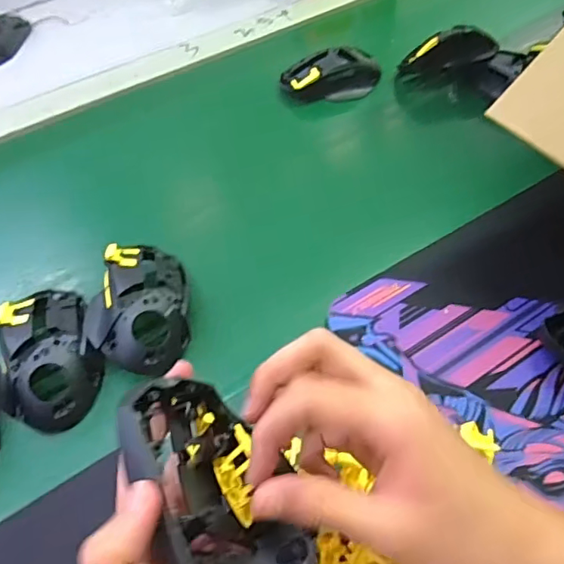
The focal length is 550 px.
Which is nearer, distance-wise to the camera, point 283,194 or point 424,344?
point 424,344

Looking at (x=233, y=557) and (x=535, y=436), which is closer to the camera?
(x=233, y=557)

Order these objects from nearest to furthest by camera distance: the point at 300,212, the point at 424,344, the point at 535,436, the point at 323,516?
1. the point at 323,516
2. the point at 535,436
3. the point at 424,344
4. the point at 300,212

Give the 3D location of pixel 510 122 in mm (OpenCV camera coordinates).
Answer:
(155, -108, 368)

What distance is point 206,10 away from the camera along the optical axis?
2.461ft

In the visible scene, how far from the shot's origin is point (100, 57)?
0.724 meters

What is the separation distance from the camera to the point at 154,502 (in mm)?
209

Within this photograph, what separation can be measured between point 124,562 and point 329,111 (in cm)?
51.6

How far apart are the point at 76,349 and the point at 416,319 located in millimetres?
251

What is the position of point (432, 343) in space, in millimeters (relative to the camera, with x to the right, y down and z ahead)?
(110, 45, 402)

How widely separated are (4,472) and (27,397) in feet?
0.170

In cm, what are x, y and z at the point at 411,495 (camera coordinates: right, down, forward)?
(5.5, 9.1, 23.3)

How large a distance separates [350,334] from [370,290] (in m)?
0.045

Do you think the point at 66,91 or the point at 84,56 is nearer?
the point at 66,91

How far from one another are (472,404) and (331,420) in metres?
0.177

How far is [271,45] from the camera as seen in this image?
762mm

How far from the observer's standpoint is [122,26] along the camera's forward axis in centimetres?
74.5

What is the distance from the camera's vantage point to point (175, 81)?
2.466 feet

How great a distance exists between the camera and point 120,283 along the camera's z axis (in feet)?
1.327

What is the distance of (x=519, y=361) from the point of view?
0.393 metres

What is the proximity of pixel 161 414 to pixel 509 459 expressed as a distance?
22.9cm

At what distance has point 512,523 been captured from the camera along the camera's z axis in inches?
9.42

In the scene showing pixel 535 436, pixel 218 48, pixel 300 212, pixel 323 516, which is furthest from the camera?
pixel 300 212
